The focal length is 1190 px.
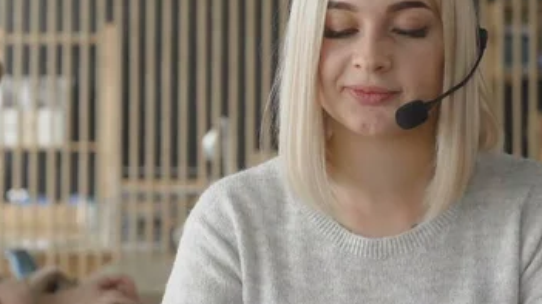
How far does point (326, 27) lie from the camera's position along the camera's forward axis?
48.7 inches

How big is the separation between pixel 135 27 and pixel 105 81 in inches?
96.4

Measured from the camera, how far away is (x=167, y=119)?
475 centimetres

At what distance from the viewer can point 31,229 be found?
18.2 ft

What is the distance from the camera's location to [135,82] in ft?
15.1

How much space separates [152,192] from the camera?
4868 millimetres

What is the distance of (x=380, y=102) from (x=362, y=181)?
0.10 metres

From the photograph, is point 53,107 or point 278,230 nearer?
point 278,230

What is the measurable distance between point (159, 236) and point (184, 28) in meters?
1.02

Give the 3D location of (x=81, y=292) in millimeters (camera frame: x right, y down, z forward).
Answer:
(-401, 296, 2516)

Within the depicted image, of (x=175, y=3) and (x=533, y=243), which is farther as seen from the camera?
(x=175, y=3)

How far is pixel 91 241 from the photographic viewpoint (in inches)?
191

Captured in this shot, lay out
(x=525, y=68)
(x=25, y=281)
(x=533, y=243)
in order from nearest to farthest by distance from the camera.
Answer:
(x=533, y=243) < (x=25, y=281) < (x=525, y=68)

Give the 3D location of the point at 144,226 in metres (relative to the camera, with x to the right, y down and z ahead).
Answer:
(-0.56, 0.33, 5.30)

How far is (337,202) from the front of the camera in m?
1.28

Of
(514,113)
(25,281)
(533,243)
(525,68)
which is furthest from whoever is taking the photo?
(525,68)

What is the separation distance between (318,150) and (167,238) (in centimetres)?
369

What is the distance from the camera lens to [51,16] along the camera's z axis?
14.8ft

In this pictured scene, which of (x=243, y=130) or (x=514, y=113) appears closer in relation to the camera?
(x=514, y=113)

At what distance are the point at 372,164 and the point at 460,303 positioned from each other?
17cm

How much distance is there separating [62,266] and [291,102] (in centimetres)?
364

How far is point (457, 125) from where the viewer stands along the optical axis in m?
1.26

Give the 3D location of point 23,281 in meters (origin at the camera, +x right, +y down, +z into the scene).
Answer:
(-0.52, 0.27, 2.50)
